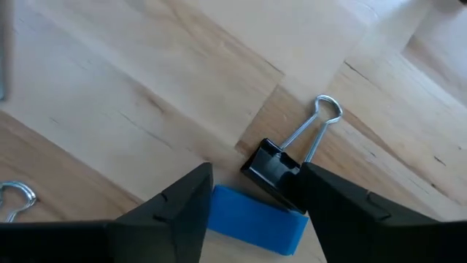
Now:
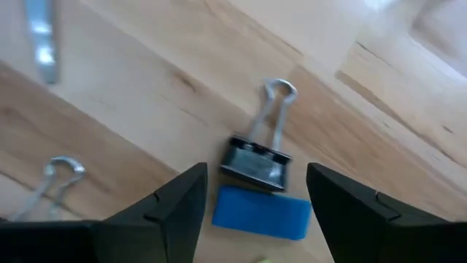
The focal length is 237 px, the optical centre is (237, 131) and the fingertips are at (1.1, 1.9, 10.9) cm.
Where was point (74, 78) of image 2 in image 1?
[25, 94]
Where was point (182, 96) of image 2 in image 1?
[149, 118]
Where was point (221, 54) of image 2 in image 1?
[193, 72]
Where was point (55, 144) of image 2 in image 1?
[6, 169]
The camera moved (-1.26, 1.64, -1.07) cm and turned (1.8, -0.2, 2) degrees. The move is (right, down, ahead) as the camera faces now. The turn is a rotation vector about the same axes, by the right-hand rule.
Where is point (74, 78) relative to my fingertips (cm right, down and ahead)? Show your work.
Same point in image 1: (25, 94)
Lens distortion: small
With the camera's turn undone = (25, 94) rotated by (-1.8, 0.2, -2) degrees = (26, 109)
Disparity in x = 26 − 74 = -48 px
Pixels from centre = 26 − 237 = -211 px
Depth = (focal length × move right − pixels from centre × move ahead) / disparity = (237 × (-1.26) − (-211) × (-1.07)) / (-48) = (-298.62 − 225.77) / (-48) = -524.39 / (-48) = 10.9 cm
Right of the camera = (x − centre x) × depth / focal length = (74 − 237) × 10.9 / 237 = -7.5 cm
Down from the camera = (y − centre y) × depth / focal length = (78 − 131) × 10.9 / 237 = -2.4 cm
From the fingertips = (right, down, depth) − fingertips = (-7.5, -2.4, 10.9) − (1.1, 1.9, 10.9) = (-8.6, -4.3, 0.0) cm
Between the fingers? no
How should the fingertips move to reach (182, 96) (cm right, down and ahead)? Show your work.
Same point in image 1: (149, 118)
Lens distortion: small
With the camera's turn undone = (149, 118) rotated by (-1.8, 0.2, -2) degrees = (150, 129)
Disparity in y = 129 − 96 = 33 px
Pixels from centre = 129 − 131 = -2 px
Depth = (focal length × move down − pixels from centre × move ahead) / disparity = (237 × 1.64 − (-2) × (-1.07)) / 33 = (388.68 − 2.14) / 33 = 386.54 / 33 = 11.7 cm
Right of the camera = (x − centre x) × depth / focal length = (182 − 237) × 11.7 / 237 = -2.7 cm
Down from the camera = (y − centre y) × depth / focal length = (96 − 131) × 11.7 / 237 = -1.7 cm
From the fingertips = (right, down, depth) − fingertips = (-2.7, -1.7, 11.7) − (1.1, 1.9, 10.9) = (-3.8, -3.6, 0.8) cm
Between the fingers? no
